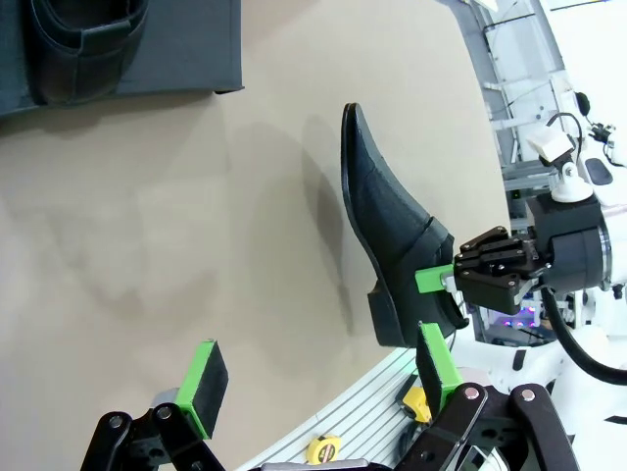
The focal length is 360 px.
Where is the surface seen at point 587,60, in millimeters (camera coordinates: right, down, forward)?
(2473, -1643, 2243)

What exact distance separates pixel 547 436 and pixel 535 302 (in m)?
2.752

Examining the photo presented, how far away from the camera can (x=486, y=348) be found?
29.42 inches

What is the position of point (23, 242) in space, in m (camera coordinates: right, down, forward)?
(-0.229, 0.001, 0.213)

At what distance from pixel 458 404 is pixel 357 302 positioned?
35.4 cm

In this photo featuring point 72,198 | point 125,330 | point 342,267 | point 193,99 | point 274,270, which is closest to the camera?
point 72,198

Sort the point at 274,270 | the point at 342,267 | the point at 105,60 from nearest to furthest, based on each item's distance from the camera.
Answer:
1. the point at 105,60
2. the point at 274,270
3. the point at 342,267

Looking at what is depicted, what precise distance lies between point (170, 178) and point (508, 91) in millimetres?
3636

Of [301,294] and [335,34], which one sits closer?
[301,294]

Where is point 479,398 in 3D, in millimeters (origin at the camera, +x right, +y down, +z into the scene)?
(47, 45, 87)

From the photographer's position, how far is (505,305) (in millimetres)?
261

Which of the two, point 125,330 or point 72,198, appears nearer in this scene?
point 72,198

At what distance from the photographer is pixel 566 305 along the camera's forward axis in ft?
7.047

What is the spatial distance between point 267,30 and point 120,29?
11.41 inches

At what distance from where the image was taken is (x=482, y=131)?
717 millimetres

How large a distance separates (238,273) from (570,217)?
0.306 metres

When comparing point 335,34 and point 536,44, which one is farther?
point 536,44

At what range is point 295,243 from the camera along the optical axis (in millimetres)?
382

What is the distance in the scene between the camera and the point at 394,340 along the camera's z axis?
1.277 ft

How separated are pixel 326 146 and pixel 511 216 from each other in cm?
255.2

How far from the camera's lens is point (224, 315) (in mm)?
327

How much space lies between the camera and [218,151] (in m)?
0.329

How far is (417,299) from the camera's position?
35.6 centimetres
